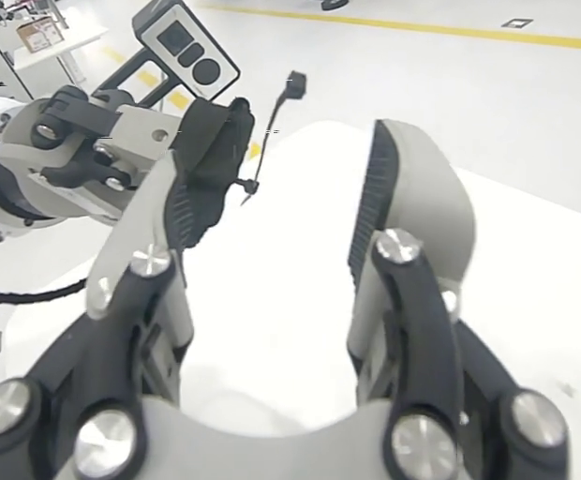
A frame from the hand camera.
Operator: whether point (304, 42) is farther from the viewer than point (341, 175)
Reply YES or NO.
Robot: YES
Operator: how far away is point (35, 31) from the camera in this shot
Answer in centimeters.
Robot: 240
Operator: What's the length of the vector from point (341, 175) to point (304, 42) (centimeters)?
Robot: 262
